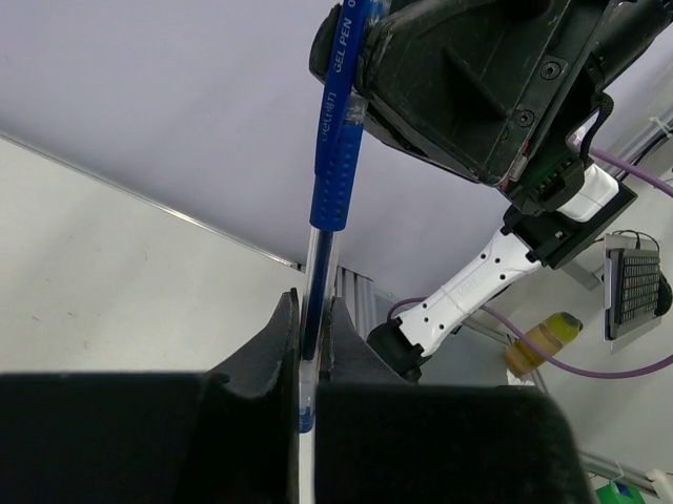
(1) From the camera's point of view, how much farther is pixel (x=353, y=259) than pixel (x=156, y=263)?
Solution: 24.9 centimetres
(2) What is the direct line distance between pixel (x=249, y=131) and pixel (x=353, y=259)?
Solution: 33.8 centimetres
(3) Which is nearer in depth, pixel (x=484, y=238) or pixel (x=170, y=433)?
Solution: pixel (x=170, y=433)
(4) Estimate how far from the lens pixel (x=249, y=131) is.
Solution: 71.5 centimetres
